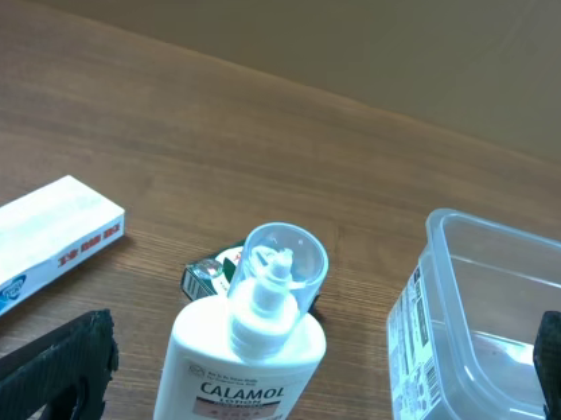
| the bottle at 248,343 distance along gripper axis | 1.6 inches |
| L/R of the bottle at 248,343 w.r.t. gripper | left |
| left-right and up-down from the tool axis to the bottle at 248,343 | left: 1.1 inches, then down: 1.8 inches |
